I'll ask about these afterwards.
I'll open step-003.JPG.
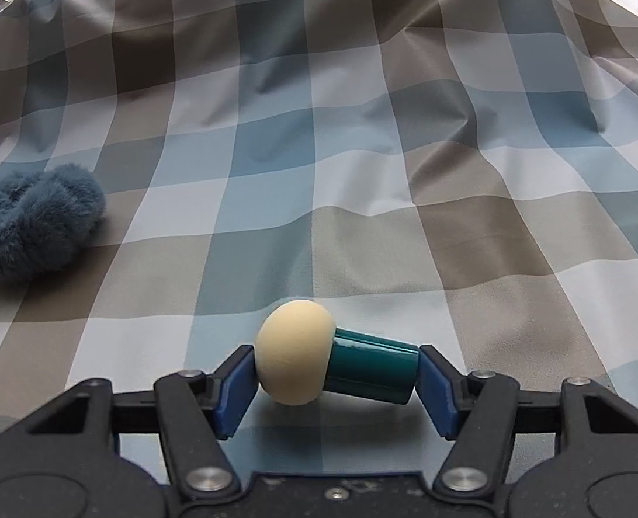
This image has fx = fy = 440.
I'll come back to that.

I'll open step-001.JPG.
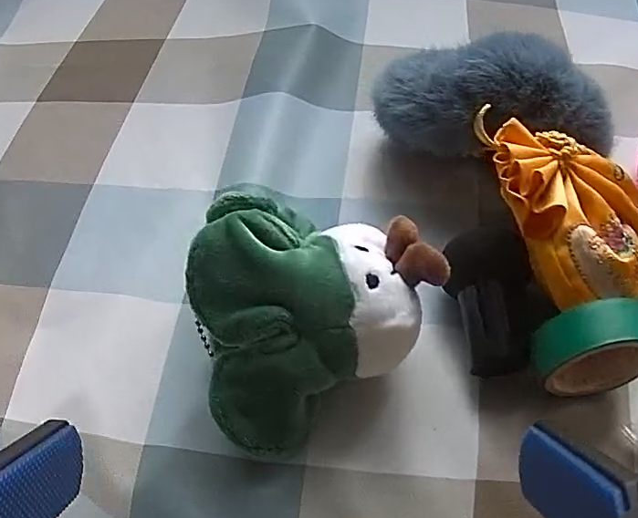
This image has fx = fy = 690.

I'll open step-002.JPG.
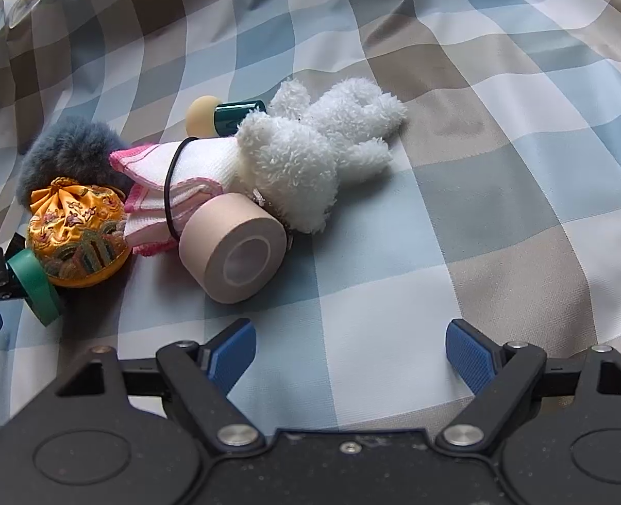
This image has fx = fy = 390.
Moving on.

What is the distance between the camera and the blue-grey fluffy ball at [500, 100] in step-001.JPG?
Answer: 265 millimeters
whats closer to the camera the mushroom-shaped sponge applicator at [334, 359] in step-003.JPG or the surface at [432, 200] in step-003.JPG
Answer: the mushroom-shaped sponge applicator at [334, 359] in step-003.JPG
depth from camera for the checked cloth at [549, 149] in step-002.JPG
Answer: 185 millimeters
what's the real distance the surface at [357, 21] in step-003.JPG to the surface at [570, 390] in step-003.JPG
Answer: 349 millimeters
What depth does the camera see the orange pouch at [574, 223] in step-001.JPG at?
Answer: 227 millimeters
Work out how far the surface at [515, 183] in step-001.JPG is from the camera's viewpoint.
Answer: 232 millimeters
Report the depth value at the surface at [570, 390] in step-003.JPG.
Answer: 88 millimeters
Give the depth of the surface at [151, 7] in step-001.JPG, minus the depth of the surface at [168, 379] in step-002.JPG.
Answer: 341 millimeters
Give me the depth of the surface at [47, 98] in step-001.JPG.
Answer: 370 millimeters
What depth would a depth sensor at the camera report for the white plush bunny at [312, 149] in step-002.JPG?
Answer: 181 millimeters
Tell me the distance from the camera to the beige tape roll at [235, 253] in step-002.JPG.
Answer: 173 millimeters
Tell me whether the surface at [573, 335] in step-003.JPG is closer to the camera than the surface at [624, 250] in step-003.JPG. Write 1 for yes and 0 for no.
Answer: 1
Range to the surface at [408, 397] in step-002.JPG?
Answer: 150 millimeters
